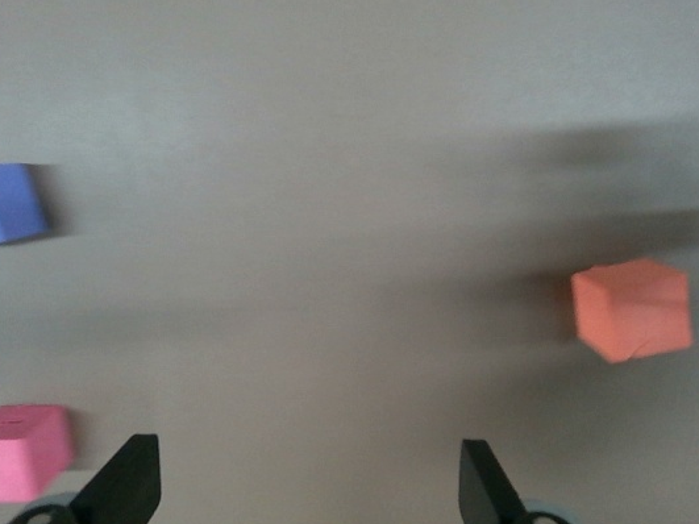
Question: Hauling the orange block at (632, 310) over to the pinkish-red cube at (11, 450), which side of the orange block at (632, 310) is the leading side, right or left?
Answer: left

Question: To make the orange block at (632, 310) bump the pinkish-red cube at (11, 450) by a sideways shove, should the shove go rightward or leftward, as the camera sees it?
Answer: leftward

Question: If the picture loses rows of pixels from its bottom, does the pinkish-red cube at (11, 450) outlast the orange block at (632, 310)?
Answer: no

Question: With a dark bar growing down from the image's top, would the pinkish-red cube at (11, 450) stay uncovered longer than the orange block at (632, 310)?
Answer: yes

